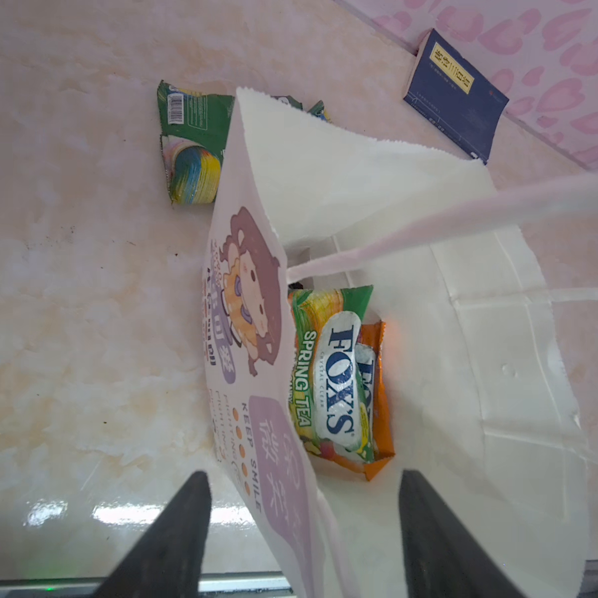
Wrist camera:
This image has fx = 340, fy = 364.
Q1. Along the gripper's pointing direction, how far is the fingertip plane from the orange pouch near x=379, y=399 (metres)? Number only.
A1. 0.147

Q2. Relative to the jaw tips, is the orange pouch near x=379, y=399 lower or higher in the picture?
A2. higher

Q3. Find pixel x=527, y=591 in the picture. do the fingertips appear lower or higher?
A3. higher

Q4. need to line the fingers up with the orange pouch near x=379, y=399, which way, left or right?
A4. right

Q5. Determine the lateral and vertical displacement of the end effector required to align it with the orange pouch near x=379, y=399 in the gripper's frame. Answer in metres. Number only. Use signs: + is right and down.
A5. 0.065, 0.103

